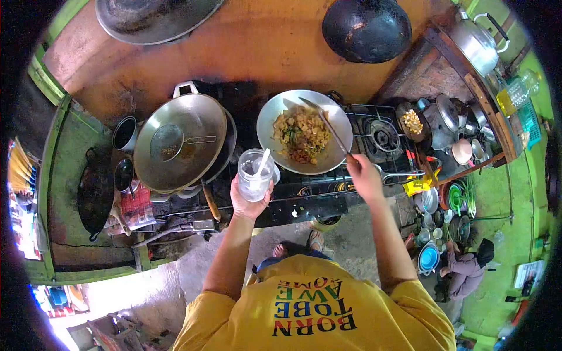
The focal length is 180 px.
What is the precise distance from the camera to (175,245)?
3.732 ft

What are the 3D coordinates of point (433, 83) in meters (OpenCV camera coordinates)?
(0.914, -0.545, 0.724)

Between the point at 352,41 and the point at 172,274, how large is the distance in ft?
6.79

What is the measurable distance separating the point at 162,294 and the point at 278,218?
1.61 meters

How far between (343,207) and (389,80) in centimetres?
68.0

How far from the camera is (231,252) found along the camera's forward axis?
0.39m

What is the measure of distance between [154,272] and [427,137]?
246.1cm

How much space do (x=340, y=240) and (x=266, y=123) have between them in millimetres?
1110

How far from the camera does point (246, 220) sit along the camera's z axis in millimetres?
483

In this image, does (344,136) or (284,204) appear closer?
(344,136)

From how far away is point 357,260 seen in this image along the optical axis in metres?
1.28

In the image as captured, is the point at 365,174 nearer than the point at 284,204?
Yes

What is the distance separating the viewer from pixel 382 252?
35.3 centimetres

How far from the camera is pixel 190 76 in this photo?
546 millimetres

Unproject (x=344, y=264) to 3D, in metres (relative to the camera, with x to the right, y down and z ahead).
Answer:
(0.478, 0.754, 1.265)

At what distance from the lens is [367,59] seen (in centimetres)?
47.0

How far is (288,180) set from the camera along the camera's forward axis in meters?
0.69

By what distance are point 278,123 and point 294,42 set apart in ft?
1.04

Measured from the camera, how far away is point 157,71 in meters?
0.48

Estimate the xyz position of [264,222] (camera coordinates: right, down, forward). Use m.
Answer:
(-0.091, 0.229, 0.777)

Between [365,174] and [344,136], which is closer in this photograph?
[365,174]
